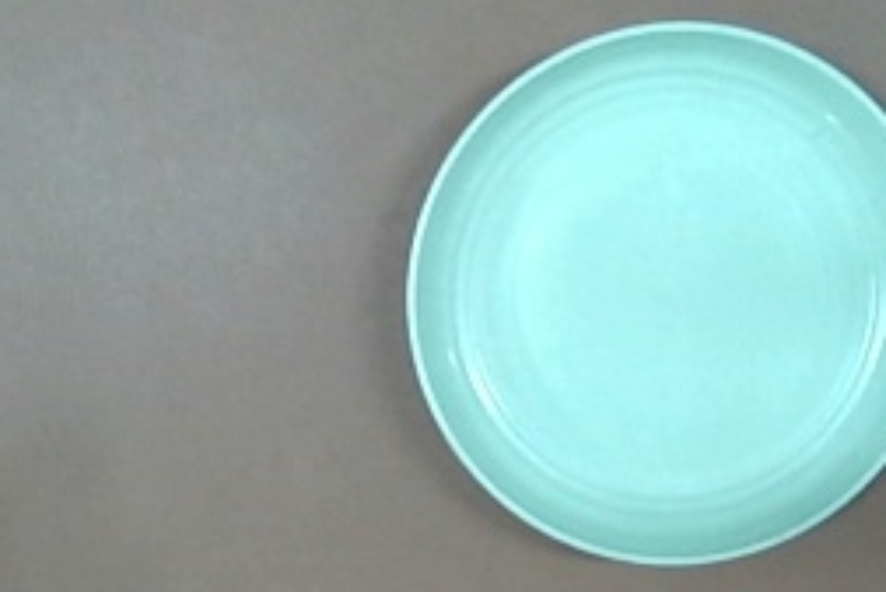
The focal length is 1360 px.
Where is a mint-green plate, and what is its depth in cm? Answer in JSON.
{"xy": [677, 257], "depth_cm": 51.5}
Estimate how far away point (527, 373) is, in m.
0.523
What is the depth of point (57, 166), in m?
0.524
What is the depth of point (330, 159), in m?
0.520
